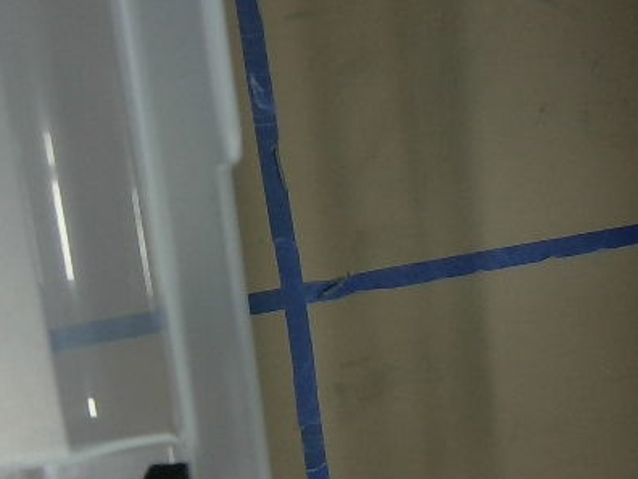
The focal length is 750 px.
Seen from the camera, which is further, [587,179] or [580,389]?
[580,389]

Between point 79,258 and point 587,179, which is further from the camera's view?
point 587,179

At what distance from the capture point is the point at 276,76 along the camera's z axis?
31.1 cm

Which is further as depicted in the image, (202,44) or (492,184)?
(492,184)

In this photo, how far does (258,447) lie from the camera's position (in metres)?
0.348

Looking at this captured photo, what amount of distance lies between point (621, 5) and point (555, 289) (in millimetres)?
133

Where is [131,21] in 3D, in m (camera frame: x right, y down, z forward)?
(-0.074, -0.087, 0.298)

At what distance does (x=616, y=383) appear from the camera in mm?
368

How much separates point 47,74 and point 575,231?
0.790 ft

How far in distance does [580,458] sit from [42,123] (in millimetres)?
297

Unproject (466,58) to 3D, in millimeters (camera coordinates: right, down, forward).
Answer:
(64, -79, 321)

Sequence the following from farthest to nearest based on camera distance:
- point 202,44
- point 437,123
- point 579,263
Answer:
point 579,263 → point 437,123 → point 202,44

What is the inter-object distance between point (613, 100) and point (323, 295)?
160mm

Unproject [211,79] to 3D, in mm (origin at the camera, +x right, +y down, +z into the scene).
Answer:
(-44, -66, 307)

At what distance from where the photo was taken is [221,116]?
311mm

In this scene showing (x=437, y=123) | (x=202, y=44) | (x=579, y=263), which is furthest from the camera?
(x=579, y=263)

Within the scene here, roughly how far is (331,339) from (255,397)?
0.140 ft

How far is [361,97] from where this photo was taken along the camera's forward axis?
1.043ft

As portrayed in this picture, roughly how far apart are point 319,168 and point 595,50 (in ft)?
0.444

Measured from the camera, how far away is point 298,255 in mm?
330

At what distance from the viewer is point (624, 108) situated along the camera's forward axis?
1.103 feet

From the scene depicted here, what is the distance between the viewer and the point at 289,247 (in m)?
0.328

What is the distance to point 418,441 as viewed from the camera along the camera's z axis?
359mm
